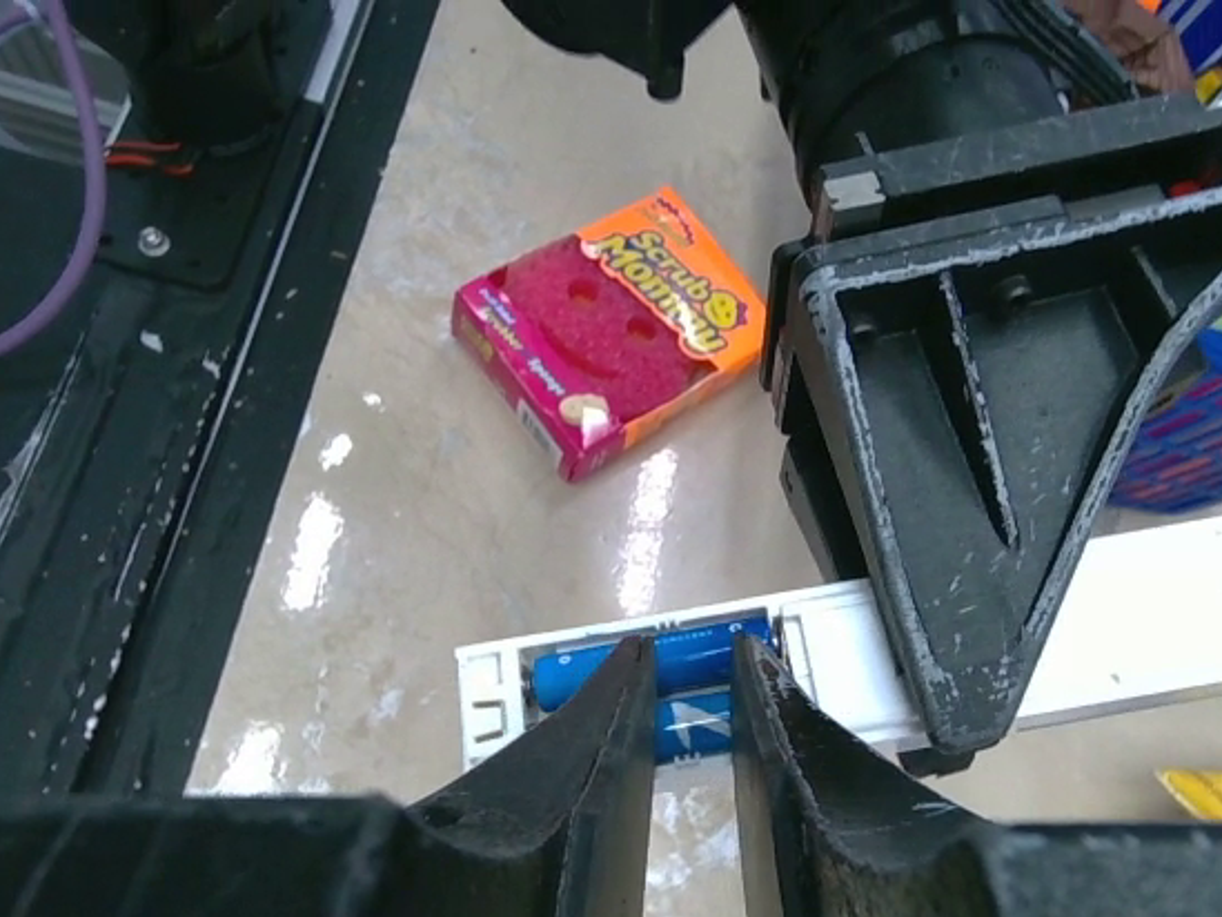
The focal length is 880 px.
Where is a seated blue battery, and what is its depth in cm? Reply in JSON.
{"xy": [693, 722], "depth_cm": 14.7}
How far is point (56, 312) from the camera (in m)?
0.39
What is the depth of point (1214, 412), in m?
0.39
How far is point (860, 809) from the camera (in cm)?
7.6
